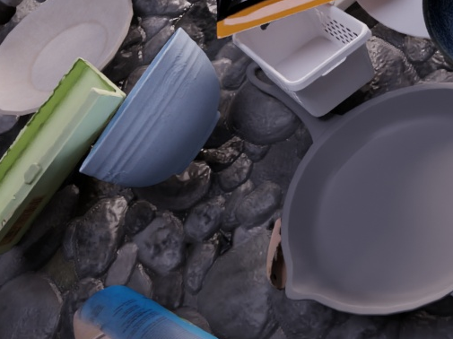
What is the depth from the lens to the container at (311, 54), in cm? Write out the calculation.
Opposite edges: (244, 30), (328, 113)
Actual span across the view ≈ 10.0 cm
Apparent span = √((328 - 244)² + (113 - 30)²) = 118 px
Focal length ≈ 820 px
Depth = focal length · actual span / apparent span = 820 · 10.0 / 118 = 69.5 cm
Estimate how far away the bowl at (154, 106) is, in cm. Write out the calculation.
Opposite edges: (195, 41), (101, 181)
Actual span across the view ≈ 14.8 cm
Apparent span = √((195 - 101)² + (181 - 41)²) = 169 px
Depth = focal length · actual span / apparent span = 820 · 14.8 / 169 = 71.8 cm
